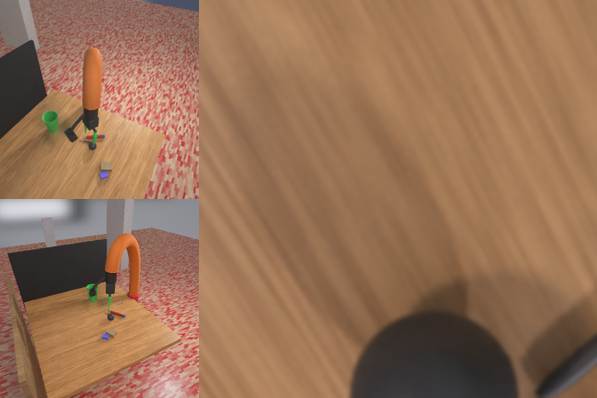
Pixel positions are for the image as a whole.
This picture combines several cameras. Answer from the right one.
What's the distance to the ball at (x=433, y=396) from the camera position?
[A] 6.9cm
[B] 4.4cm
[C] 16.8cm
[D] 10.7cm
C
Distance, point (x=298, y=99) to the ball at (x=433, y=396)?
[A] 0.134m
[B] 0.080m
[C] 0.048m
B
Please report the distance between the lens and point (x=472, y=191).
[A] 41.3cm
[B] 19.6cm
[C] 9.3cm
B
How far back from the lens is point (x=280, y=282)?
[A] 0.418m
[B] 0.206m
B
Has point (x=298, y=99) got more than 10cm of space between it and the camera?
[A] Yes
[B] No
A
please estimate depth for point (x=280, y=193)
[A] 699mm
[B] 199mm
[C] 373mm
B
